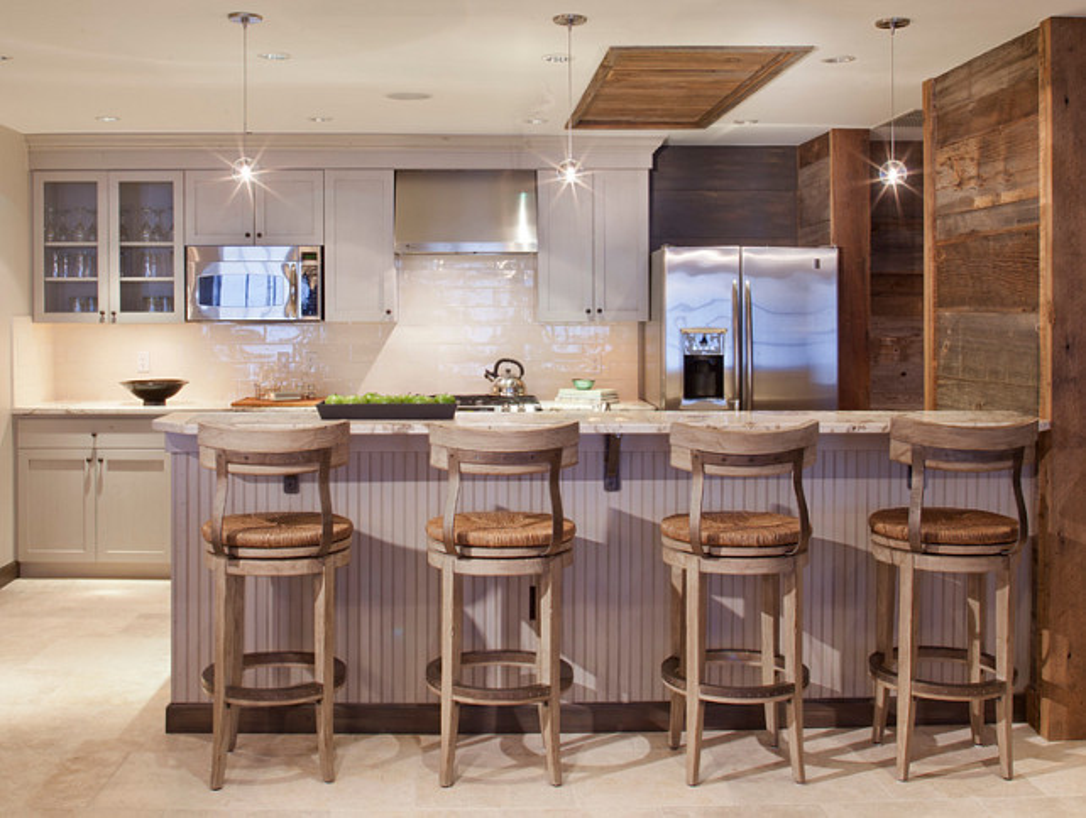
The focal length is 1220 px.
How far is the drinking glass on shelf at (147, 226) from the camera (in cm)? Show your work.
Endpoints: (146, 203), (146, 243)
Actual size ~ 21.7 cm
Apparent size = 243 - 203 = 40 px
Depth = focal length * actual size / apparent size = 1220 * 21.7 / 40 = 661.9 cm
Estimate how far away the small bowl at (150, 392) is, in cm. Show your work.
Endpoints: (121, 382), (188, 382)
Actual size ~ 36.3 cm
Apparent size = 188 - 121 = 67 px
Depth = focal length * actual size / apparent size = 1220 * 36.3 / 67 = 661.0 cm
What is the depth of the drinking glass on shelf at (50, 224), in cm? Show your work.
Endpoints: (52, 200), (51, 243)
Actual size ~ 23.7 cm
Apparent size = sqrt((52 - 51)**2 + (243 - 200)**2) = 43 px
Depth = focal length * actual size / apparent size = 1220 * 23.7 / 43 = 672.4 cm
